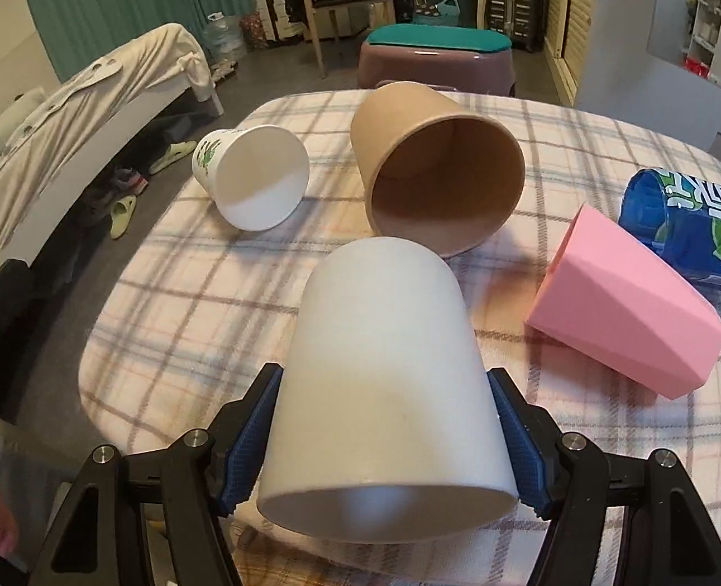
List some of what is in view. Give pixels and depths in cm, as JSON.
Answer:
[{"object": "teal seat", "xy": [439, 38], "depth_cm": 55.3}, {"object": "pink cup", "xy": [625, 307], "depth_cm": 10.5}, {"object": "white printed cup", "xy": [252, 179], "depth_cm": 20.8}, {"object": "plain white cup", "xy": [386, 380], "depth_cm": 7.9}, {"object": "brown paper cup", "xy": [430, 167], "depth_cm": 22.2}, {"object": "plaid table", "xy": [173, 307], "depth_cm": 21.0}]

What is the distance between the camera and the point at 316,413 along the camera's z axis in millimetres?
76

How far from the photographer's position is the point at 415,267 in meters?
0.112

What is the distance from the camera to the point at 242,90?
1.697 metres

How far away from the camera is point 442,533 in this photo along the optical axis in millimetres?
82

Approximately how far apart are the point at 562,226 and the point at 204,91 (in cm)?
169.2

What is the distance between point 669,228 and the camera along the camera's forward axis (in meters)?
0.119

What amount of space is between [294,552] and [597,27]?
1264 millimetres

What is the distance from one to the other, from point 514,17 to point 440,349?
7.532 ft

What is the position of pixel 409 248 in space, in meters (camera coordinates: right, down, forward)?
(0.017, -0.015, 0.119)

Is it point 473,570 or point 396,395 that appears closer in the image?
point 396,395

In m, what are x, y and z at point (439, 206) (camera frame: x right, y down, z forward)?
(0.050, -0.056, 0.213)

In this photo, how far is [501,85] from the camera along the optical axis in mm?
546

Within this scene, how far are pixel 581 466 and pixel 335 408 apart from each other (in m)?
0.059

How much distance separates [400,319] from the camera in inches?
3.69

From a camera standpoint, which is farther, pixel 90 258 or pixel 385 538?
pixel 90 258

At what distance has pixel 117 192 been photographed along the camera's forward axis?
1.199m

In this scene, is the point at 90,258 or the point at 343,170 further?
the point at 90,258
